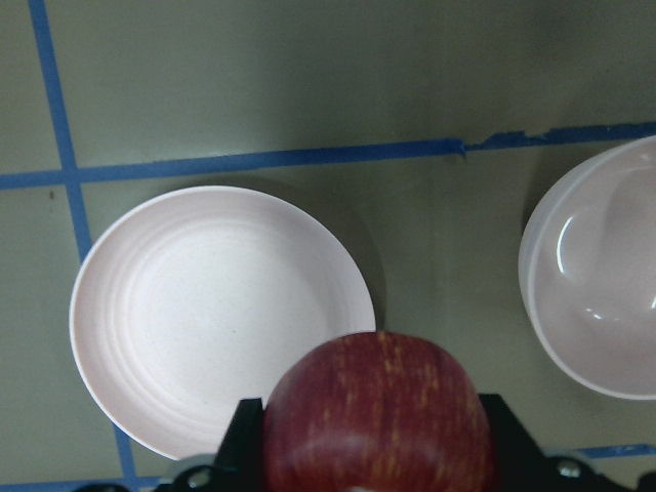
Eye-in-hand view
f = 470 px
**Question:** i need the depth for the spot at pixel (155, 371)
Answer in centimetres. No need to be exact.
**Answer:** Around 34 cm.

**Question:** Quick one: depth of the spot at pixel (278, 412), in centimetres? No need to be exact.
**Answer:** Around 13 cm.

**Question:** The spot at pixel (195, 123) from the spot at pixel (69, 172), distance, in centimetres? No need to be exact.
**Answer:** Around 9 cm.

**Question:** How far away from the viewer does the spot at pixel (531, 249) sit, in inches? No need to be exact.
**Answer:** Around 11 in.

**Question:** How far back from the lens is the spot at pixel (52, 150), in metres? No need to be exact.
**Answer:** Around 0.31 m.

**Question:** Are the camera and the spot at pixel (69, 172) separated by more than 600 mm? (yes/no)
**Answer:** No.

